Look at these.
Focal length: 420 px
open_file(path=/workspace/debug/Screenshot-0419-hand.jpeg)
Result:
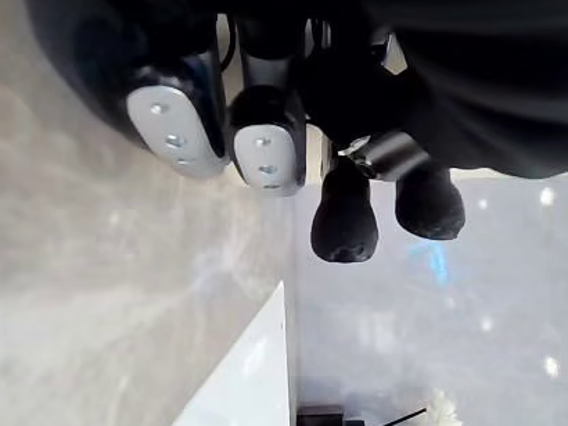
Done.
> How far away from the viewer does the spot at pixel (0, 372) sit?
7.7 cm
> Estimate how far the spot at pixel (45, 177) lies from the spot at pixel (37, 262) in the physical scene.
1.6 cm
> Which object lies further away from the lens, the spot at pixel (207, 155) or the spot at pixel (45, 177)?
The spot at pixel (207, 155)
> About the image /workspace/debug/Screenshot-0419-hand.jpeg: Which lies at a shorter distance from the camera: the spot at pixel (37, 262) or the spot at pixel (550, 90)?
The spot at pixel (550, 90)
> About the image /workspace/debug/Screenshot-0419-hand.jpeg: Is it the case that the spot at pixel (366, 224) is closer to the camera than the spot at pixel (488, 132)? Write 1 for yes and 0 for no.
0
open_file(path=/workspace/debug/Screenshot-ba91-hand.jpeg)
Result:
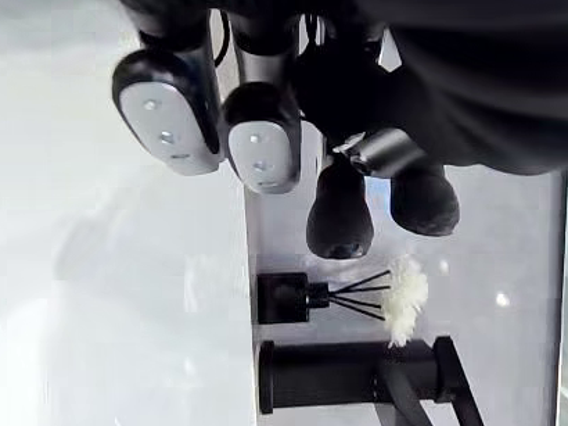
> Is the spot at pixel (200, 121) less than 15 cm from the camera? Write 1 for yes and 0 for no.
1
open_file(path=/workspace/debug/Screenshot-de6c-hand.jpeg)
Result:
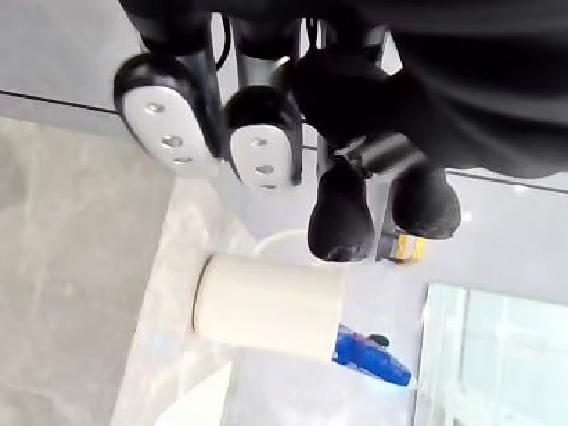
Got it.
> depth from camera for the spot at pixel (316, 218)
11.8 cm
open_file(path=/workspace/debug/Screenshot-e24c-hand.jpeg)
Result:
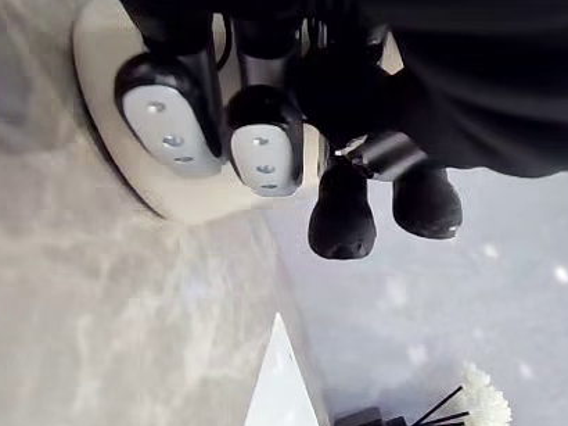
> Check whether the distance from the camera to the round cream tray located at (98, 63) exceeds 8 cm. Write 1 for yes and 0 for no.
1
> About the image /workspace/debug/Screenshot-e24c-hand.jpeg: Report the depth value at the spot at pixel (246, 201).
16.0 cm
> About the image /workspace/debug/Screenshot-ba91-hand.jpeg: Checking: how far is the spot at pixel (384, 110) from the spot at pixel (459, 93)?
2.8 cm
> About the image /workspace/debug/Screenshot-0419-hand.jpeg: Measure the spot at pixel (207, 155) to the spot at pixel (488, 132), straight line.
7.1 cm
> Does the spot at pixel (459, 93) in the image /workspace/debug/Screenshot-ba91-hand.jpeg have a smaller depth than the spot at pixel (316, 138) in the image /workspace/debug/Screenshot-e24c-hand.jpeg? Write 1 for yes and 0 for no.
1
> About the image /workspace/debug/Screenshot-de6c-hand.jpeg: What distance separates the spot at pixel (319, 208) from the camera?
11.7 cm
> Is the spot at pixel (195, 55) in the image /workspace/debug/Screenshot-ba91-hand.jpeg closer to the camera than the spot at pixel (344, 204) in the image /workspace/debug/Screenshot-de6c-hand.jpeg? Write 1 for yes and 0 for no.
1
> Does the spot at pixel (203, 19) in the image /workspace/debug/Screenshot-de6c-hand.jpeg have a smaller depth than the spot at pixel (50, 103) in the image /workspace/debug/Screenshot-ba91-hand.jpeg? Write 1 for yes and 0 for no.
1
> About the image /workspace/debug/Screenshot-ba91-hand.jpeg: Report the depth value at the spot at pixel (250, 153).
10.6 cm
